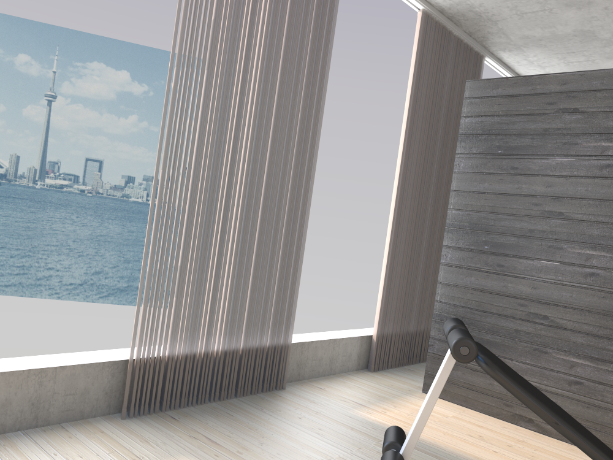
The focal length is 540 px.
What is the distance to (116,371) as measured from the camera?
101 inches

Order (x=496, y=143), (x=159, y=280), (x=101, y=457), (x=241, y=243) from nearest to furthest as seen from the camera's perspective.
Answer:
(x=101, y=457), (x=159, y=280), (x=241, y=243), (x=496, y=143)

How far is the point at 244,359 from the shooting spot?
307 centimetres

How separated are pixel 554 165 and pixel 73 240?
30.4 metres

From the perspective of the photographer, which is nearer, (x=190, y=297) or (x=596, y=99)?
(x=190, y=297)

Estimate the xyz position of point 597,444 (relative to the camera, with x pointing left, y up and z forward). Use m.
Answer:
(-0.89, -0.66, 1.65)

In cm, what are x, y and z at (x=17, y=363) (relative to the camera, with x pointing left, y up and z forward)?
(124, -57, 233)

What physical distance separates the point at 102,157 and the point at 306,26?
29.5 m

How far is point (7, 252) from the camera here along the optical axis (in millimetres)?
29044

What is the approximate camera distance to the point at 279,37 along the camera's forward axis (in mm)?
3007

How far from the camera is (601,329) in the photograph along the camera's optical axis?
301 centimetres

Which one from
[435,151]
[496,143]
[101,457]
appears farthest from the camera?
[435,151]

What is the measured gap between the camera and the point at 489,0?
3830 millimetres

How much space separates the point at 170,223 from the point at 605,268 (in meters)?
2.38

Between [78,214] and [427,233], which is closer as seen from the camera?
[427,233]

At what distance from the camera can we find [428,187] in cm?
437

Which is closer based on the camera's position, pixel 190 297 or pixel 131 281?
pixel 190 297

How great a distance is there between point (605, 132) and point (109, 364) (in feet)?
9.60

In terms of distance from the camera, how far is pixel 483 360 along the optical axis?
5.59 ft

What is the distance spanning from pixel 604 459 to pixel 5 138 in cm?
3236

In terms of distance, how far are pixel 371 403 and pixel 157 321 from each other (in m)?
1.44

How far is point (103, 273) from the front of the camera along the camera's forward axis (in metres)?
30.6

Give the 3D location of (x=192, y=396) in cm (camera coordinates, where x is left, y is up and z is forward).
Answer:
(60, -88, 286)
